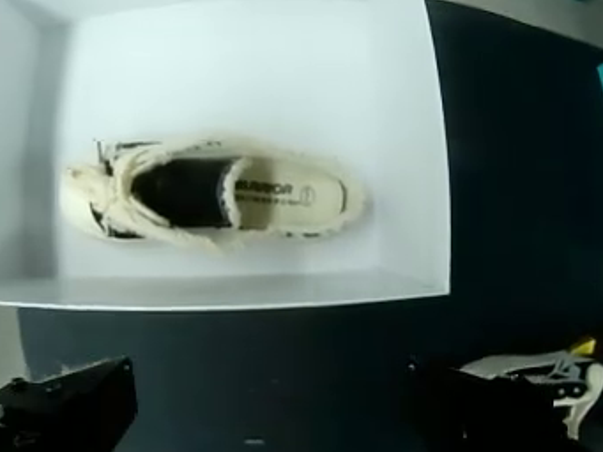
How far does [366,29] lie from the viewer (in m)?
0.35

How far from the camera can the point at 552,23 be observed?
1145 mm

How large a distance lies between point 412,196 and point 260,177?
13.0cm

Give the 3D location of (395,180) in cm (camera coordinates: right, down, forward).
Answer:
(7.8, -3.7, 30.1)

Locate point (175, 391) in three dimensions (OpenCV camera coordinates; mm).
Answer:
(-123, 166, 333)

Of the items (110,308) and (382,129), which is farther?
(382,129)

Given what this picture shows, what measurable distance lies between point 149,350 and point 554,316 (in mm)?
465

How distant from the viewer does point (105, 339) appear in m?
0.33

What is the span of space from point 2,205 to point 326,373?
0.36 m

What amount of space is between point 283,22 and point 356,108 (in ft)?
0.39

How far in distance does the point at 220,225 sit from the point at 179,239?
3.8 centimetres

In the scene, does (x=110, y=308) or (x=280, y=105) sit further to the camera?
(x=280, y=105)

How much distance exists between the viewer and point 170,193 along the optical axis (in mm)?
276

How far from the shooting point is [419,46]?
0.744ft

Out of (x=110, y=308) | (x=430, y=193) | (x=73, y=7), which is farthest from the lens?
(x=73, y=7)

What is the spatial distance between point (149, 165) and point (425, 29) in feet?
0.72

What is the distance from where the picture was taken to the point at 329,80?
348 millimetres

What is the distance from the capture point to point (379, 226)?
34.8 cm

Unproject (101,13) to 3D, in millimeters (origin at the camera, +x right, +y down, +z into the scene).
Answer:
(-214, -240, 321)

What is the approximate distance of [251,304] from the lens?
8.13 inches

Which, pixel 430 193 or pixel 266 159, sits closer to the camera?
pixel 430 193

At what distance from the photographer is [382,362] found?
35.2cm

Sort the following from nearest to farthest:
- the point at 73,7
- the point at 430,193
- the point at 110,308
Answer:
the point at 110,308 → the point at 430,193 → the point at 73,7
